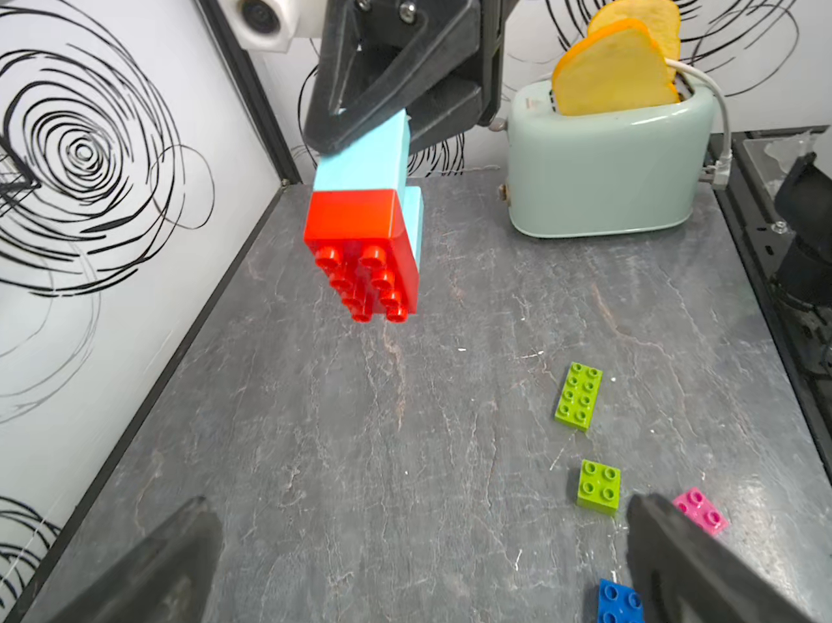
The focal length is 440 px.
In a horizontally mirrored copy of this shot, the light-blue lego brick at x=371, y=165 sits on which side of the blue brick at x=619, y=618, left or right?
Right
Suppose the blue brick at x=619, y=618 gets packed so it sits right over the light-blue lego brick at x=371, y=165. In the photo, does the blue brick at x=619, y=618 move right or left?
Left
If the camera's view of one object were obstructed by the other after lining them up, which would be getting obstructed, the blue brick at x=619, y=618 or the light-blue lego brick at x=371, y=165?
The blue brick
